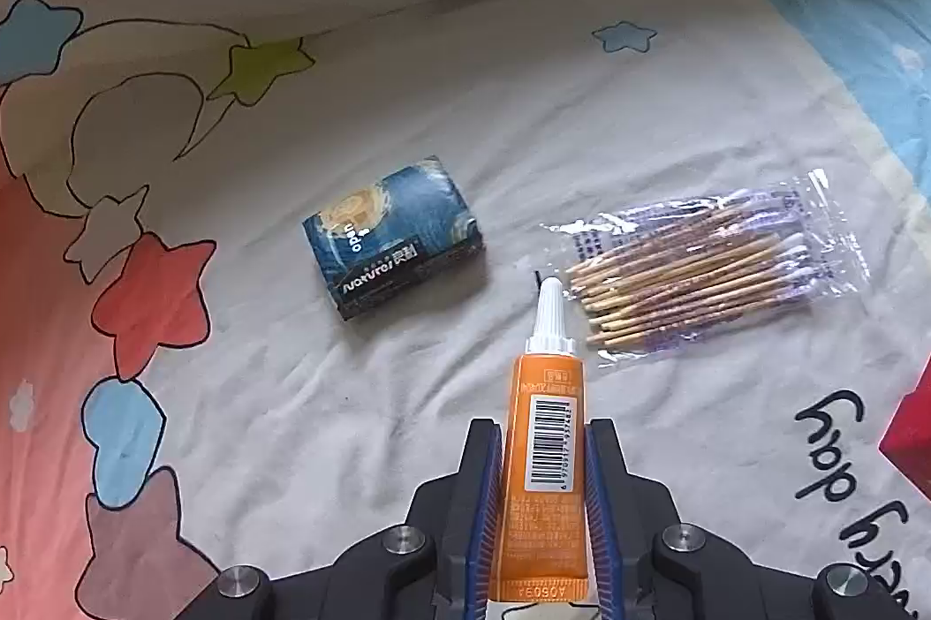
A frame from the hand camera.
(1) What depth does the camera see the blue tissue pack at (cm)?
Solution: About 20.2 cm.
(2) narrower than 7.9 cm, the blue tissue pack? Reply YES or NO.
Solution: YES.
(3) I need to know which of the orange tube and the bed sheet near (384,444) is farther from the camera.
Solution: The bed sheet.
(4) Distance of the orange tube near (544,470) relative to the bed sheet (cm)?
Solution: About 10.3 cm.
